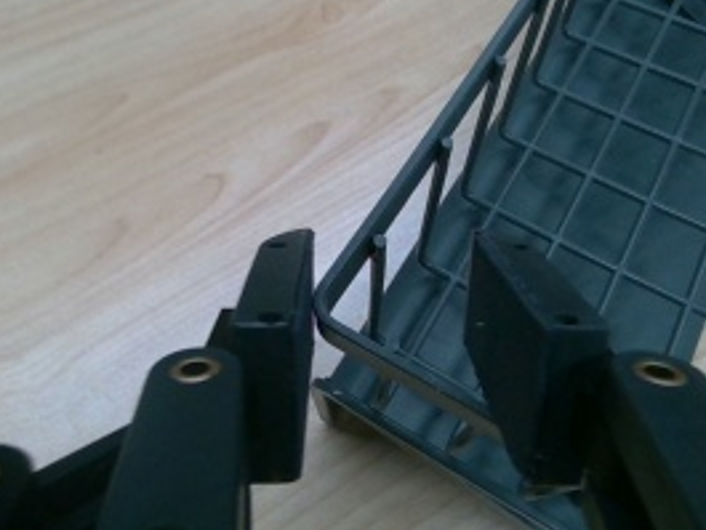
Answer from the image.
basket position in the image: 624,166
